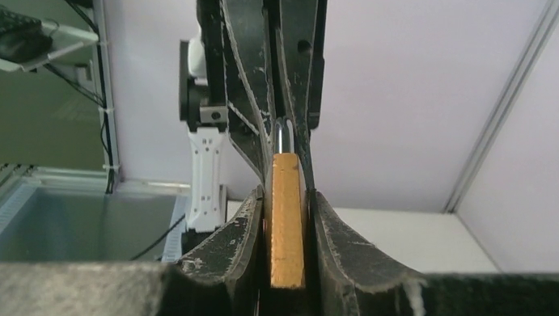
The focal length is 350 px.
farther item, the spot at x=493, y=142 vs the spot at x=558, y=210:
spot at x=493, y=142
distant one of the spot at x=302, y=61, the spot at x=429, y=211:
spot at x=429, y=211
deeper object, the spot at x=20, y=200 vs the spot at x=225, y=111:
spot at x=20, y=200
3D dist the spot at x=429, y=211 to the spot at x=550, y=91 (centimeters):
50
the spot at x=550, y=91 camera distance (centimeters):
80
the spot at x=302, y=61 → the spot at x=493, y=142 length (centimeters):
99
